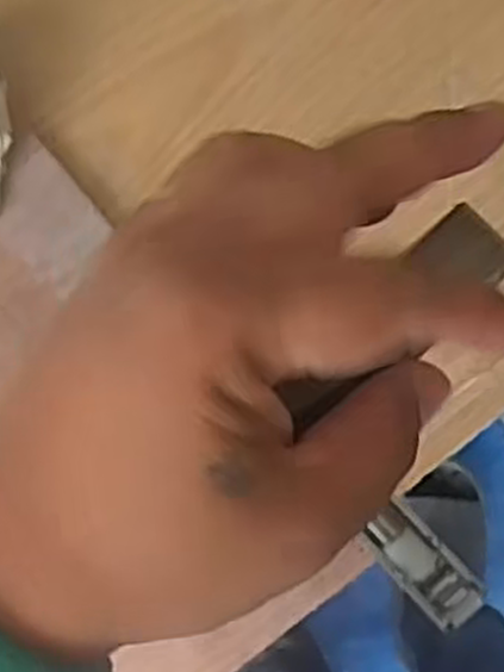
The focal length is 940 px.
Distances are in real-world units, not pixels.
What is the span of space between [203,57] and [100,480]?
0.43 meters

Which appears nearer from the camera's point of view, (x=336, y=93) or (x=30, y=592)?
(x=30, y=592)

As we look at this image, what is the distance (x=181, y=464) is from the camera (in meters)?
0.18

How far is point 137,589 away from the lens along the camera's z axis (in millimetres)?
186

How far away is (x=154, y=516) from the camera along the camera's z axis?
0.18 m

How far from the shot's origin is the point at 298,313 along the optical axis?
0.620 ft

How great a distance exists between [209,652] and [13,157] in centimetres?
30.9

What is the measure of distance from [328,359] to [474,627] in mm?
928

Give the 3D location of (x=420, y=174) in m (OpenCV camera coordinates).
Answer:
(0.037, -0.035, 0.228)

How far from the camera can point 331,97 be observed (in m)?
0.57

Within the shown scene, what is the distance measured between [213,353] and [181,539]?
0.123 ft

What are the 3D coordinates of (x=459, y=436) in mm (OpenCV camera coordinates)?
(125, 63, 582)

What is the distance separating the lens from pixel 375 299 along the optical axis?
195mm

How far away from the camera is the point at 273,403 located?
19.3 cm

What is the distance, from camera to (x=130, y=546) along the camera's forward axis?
7.23 inches

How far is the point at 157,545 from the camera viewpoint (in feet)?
0.60

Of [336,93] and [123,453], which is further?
[336,93]

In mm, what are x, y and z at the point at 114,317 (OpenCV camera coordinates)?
(-27, -3, 188)

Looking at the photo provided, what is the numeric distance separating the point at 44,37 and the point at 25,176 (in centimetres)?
8.0

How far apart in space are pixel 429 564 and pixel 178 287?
0.424ft
